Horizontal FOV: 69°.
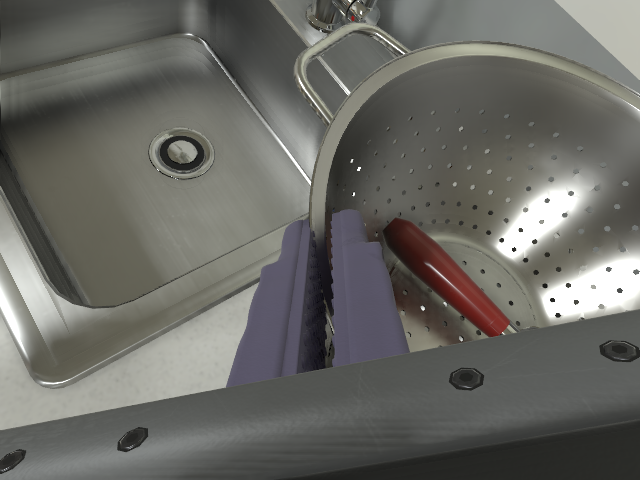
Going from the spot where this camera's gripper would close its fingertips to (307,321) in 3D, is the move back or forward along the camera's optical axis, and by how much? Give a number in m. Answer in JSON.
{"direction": "back", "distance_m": 0.069}

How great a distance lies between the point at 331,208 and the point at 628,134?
0.179m

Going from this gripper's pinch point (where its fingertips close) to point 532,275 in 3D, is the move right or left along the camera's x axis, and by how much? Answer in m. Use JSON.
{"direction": "right", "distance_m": 0.138}

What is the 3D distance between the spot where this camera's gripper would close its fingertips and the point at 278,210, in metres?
0.486

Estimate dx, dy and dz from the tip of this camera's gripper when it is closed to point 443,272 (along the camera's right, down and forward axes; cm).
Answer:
(6.6, 1.7, 7.9)

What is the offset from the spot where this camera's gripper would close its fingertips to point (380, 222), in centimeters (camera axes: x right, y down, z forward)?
(3.3, -1.2, 10.1)

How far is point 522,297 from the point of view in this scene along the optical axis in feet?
1.011

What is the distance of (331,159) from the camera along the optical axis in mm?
192

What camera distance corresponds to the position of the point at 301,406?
2.71 inches

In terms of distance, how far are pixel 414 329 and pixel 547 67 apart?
16.5cm

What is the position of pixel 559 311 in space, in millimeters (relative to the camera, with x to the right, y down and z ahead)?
(154, 46, 301)

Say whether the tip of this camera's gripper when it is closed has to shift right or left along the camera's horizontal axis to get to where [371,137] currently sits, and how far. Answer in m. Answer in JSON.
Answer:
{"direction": "right", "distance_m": 0.024}

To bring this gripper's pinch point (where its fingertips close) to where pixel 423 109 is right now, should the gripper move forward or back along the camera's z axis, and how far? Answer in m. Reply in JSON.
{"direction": "forward", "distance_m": 0.077}

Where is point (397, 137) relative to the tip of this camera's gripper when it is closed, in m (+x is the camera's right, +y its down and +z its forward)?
(0.041, -0.060, 0.081)

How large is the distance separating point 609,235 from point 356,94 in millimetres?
194

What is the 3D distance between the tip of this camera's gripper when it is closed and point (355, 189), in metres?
0.081

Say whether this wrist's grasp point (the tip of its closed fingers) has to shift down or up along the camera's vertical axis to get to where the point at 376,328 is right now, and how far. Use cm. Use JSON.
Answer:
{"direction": "down", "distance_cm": 1.8}

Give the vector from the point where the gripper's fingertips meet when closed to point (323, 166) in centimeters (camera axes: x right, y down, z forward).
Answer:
(-0.2, -3.1, 0.3)

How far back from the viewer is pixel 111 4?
67.0cm

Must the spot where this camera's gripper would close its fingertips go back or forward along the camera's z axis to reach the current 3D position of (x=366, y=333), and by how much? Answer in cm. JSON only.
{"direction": "back", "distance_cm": 8.6}
